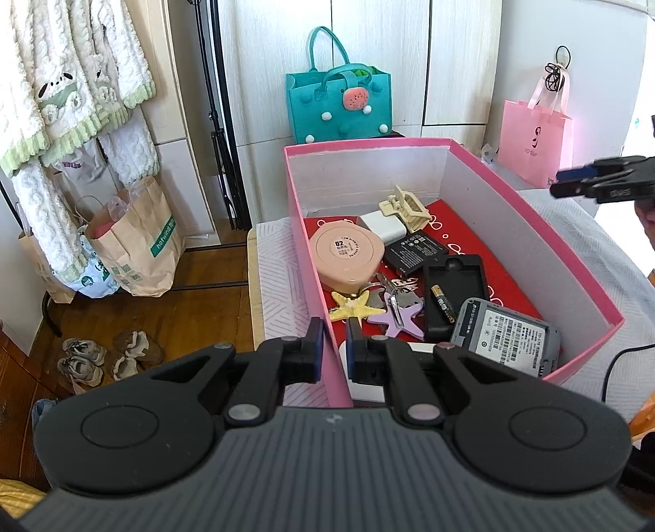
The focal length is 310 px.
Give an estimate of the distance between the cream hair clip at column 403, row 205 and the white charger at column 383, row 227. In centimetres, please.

around 3.7 centimeters

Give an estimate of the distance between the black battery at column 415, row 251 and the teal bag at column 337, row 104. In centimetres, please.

around 61.1 centimeters

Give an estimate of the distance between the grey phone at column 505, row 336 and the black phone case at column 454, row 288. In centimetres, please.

around 7.0 centimeters

